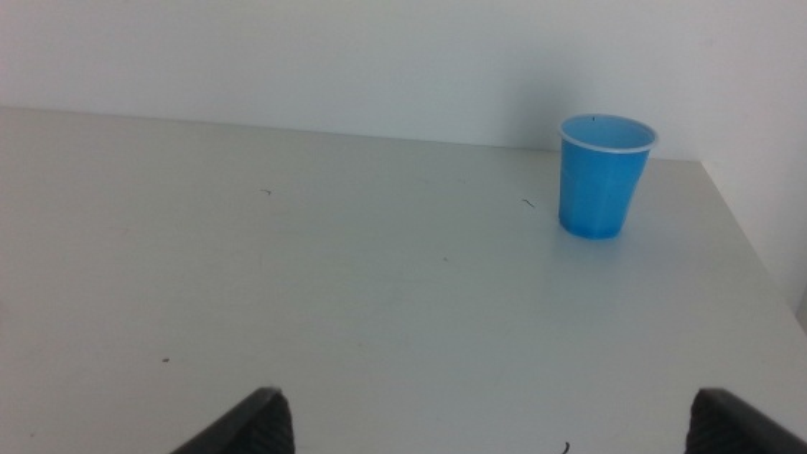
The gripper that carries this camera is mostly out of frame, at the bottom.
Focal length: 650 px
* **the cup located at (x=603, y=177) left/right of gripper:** Right
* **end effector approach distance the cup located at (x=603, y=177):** 0.345 meters
